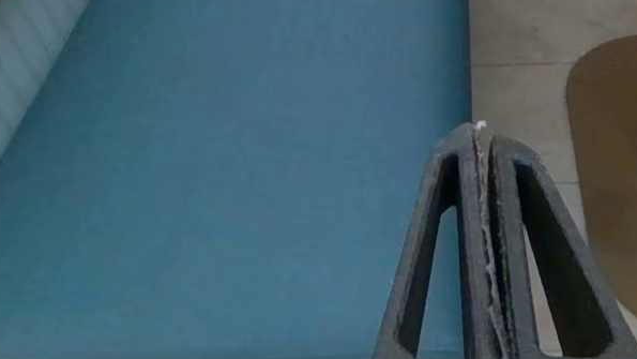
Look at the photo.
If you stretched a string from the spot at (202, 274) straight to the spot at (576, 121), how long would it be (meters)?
About 0.916 meters.
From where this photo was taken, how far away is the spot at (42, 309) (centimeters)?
About 64.3 centimeters.
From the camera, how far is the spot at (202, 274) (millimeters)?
About 638 millimeters.
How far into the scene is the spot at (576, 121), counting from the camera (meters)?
About 1.303 meters.
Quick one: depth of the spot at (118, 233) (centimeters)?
About 68.7 centimeters.
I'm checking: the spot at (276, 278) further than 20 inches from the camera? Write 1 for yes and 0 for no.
1
